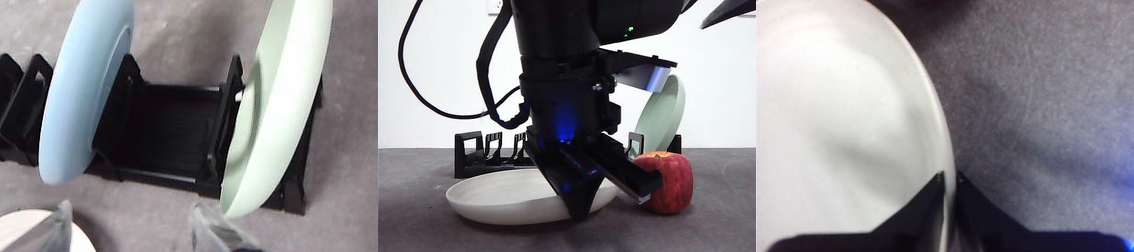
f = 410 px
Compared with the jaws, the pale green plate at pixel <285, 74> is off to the right.
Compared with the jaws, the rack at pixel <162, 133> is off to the right.
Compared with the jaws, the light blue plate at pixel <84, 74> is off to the left.
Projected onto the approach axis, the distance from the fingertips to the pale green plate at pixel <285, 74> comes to 92 millimetres.
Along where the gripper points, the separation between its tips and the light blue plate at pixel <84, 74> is 171 millimetres.
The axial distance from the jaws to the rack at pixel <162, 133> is 292 millimetres.
